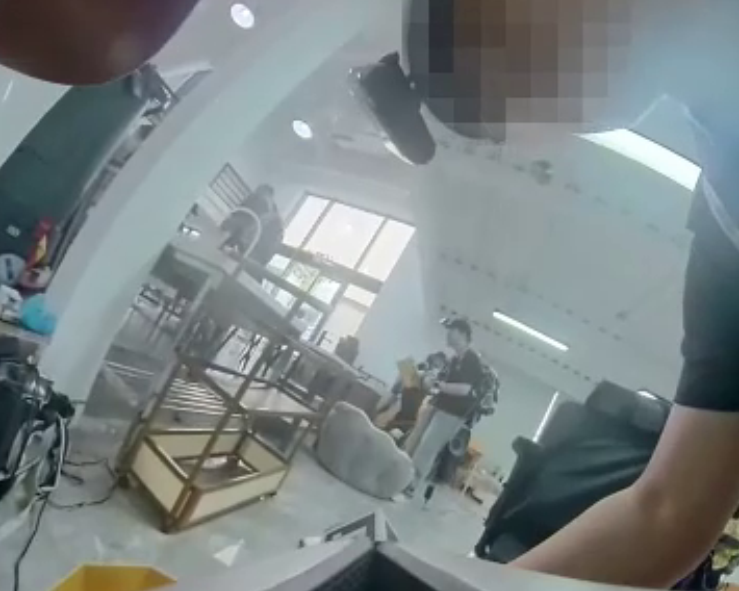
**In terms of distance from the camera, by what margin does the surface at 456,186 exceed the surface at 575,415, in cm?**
230.8

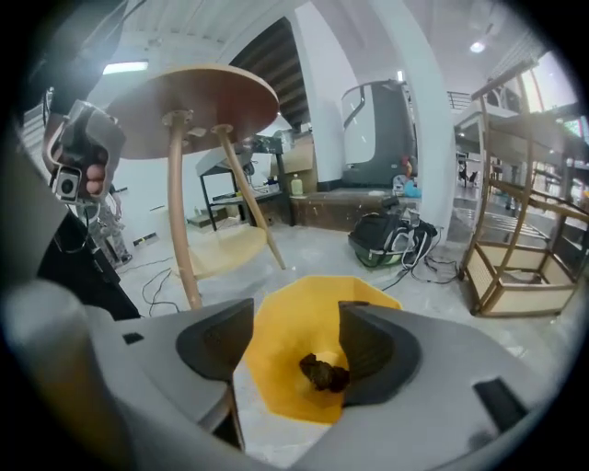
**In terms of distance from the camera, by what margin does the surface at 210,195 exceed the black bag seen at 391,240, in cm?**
221.9

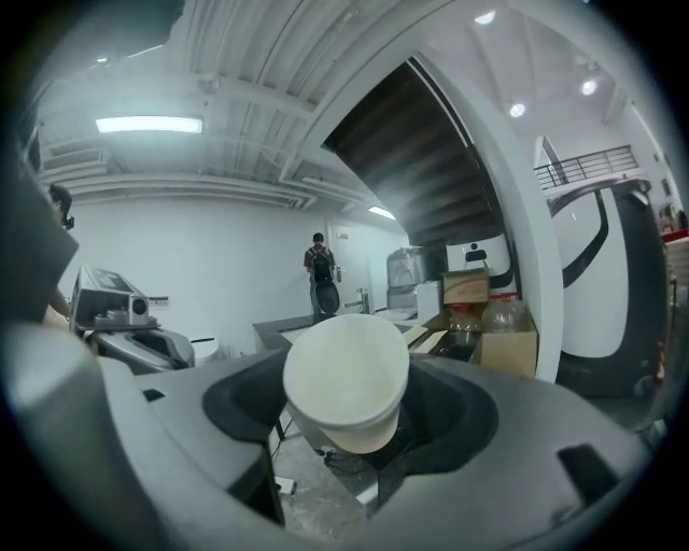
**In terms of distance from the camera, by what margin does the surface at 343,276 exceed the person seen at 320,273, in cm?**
85.1

